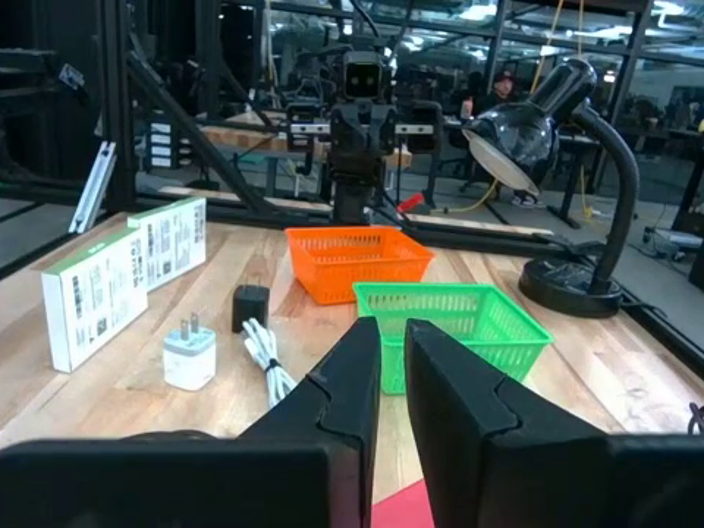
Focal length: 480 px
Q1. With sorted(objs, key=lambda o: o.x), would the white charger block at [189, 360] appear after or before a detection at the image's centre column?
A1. before

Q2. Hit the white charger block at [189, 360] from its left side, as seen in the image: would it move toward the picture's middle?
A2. yes

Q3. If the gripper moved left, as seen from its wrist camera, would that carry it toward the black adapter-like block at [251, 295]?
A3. yes

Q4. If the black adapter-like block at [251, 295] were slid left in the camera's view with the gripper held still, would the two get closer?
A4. no

